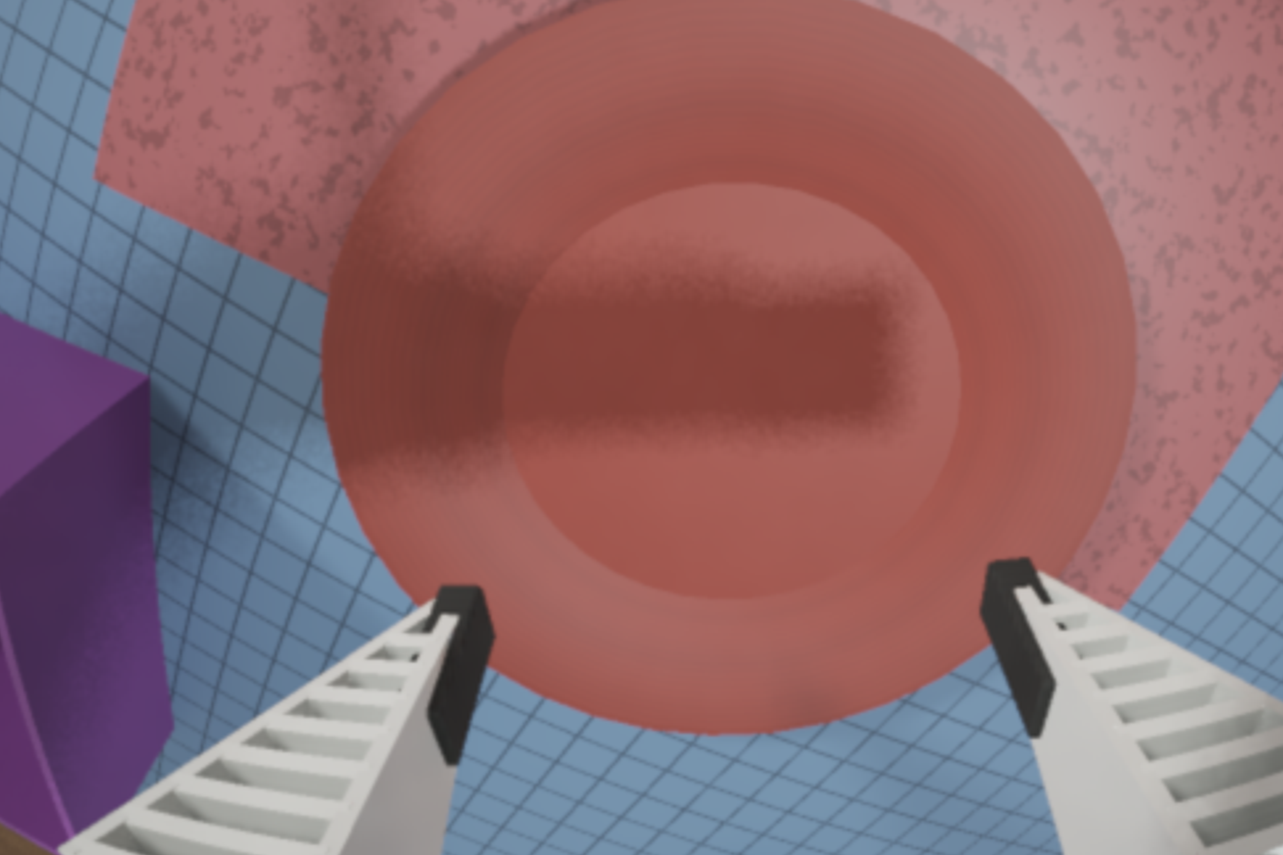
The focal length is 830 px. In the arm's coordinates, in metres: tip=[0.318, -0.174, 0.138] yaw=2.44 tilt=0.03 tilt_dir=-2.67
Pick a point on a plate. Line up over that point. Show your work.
Plate: at (727, 354)
Spot straight below the gripper: (724, 427)
Gap right in the picture ≈ 0.001 m
Gap up in the picture ≈ 0.019 m
Picture right, in the arm's axes = (cos(yaw), sin(yaw)) = (cos(2.44), sin(2.44)) = (-0.764, 0.645)
Picture up, in the arm's axes = (-sin(yaw), cos(yaw)) = (-0.645, -0.764)
Move = gap right * picture right + gap up * picture up = 0.001 * (-0.764, 0.645) + 0.019 * (-0.645, -0.764) = (-0.013, -0.014) m
Goal = tip + move = (0.318, -0.174) + (-0.013, -0.014) = (0.305, -0.188) m
Distance to move = sqrt((-0.013)^2 + (-0.014)^2) = 0.019 m
Lined up before moving (within 0.02 m)? 0.019 < 0.02, so yes
